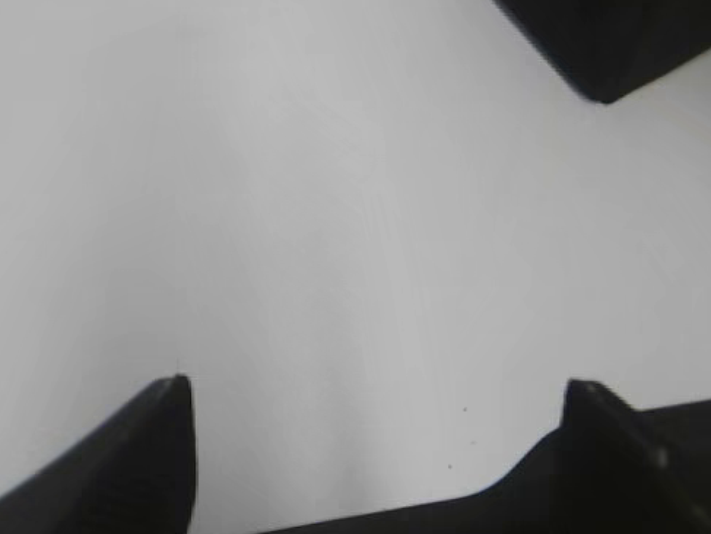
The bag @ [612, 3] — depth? 344 millimeters
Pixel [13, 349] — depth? 338 millimeters
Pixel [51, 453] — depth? 325 millimeters
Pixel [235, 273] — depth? 354 millimeters
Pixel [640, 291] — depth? 359 millimeters
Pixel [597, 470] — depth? 102 millimeters
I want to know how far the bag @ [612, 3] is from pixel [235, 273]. 225 millimeters
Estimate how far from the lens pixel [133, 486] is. 94 millimeters
